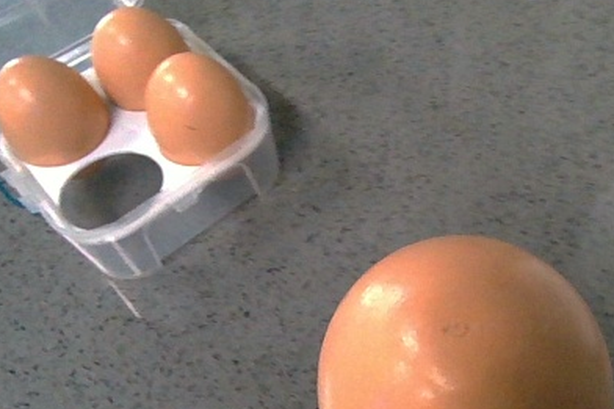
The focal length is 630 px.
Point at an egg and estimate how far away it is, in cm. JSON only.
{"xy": [465, 383], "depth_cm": 7.4}
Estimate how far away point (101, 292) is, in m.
0.268
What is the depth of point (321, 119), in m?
0.311
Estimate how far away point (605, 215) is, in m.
0.272
